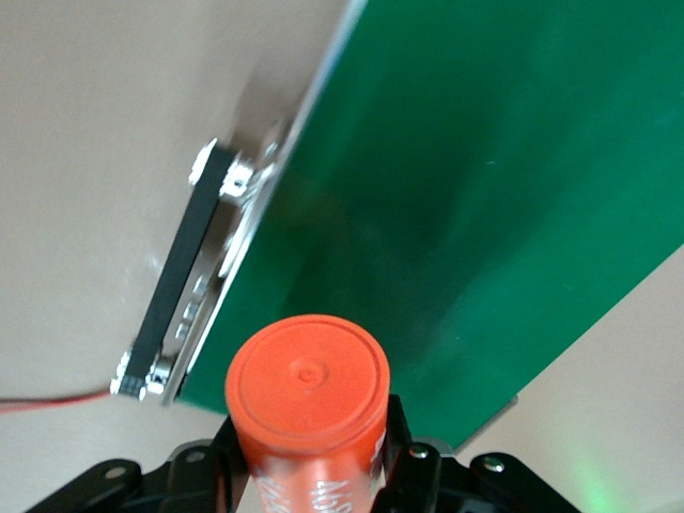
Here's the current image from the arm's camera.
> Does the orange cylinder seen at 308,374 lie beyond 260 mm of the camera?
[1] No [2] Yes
[1]
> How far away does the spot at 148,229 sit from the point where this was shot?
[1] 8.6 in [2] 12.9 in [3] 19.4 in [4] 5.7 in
[1]
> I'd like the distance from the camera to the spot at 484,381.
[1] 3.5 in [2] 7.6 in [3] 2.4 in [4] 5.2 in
[2]
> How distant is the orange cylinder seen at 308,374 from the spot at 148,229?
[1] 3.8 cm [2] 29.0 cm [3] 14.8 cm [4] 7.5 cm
[3]
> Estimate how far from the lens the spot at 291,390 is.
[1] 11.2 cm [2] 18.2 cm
[1]
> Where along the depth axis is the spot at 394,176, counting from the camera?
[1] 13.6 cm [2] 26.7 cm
[1]
